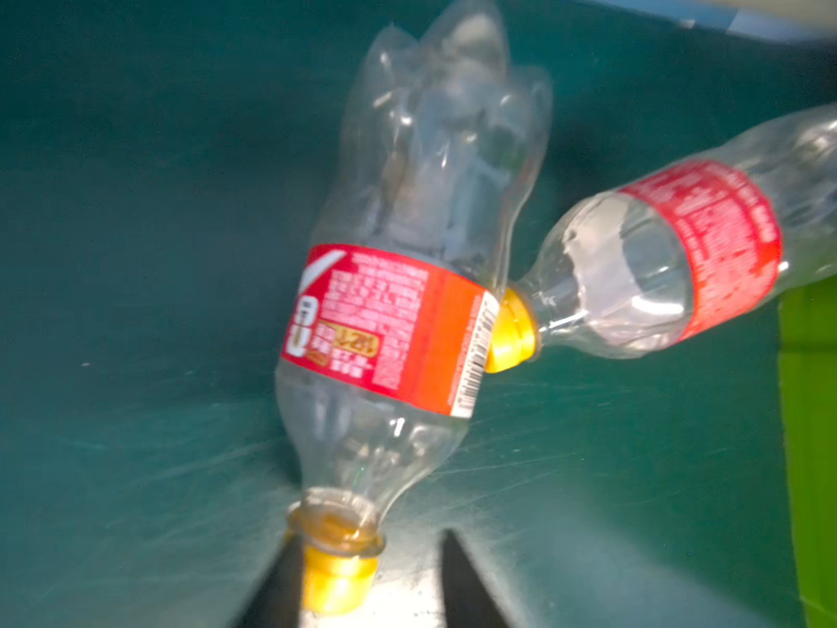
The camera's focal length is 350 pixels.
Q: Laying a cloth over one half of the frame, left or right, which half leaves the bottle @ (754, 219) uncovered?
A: left
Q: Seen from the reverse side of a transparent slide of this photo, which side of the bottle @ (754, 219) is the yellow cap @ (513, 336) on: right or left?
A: right
